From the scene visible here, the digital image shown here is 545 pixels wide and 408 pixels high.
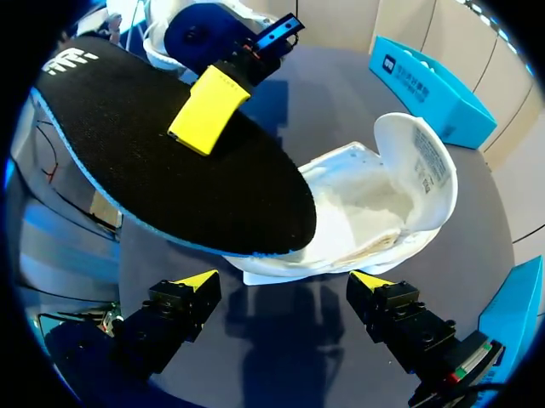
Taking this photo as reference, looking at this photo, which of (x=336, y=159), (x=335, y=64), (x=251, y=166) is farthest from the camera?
(x=335, y=64)

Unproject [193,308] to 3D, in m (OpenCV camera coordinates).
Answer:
(-0.043, 0.046, 0.067)

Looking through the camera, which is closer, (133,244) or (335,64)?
(133,244)

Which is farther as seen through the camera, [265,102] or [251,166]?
[265,102]

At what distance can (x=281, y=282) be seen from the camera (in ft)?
0.63

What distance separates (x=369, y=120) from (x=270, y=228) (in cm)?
33.5

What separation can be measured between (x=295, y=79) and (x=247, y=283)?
448mm

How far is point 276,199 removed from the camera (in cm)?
9.7

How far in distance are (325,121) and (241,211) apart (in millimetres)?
287

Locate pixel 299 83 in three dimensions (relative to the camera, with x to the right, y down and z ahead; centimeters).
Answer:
(3.5, -30.0, 35.1)

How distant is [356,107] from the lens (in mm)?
316

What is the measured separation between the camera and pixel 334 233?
0.20 meters

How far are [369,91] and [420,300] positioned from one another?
467mm

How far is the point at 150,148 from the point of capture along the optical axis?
0.05 m

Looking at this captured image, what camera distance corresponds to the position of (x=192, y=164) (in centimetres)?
6.3

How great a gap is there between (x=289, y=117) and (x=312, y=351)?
363 millimetres

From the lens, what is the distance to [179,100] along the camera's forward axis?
6.1cm

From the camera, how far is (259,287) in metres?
0.19

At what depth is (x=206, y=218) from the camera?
0.06 metres

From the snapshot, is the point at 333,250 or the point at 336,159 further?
the point at 333,250

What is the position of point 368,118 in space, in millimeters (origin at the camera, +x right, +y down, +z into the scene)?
(170, -184, 302)

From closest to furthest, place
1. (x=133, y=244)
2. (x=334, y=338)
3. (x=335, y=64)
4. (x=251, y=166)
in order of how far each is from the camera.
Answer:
(x=251, y=166)
(x=334, y=338)
(x=133, y=244)
(x=335, y=64)
